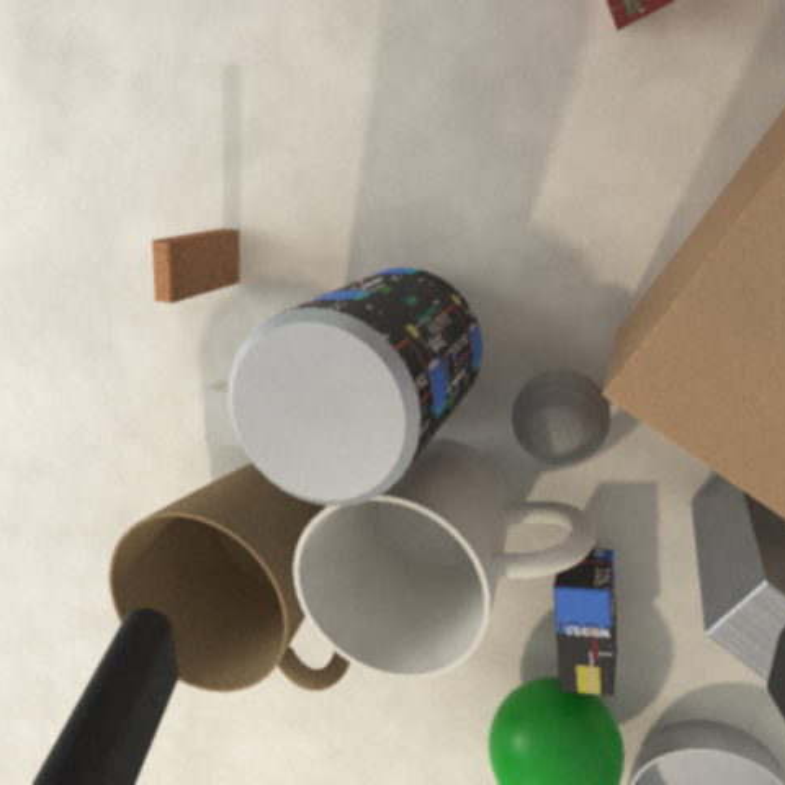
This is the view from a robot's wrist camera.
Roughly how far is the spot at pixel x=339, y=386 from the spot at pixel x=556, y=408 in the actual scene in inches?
approx. 3.9 inches
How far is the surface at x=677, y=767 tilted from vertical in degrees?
approx. 90°
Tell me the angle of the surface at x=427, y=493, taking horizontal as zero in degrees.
approx. 87°
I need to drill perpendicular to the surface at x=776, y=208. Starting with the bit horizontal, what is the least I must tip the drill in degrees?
approx. 90°
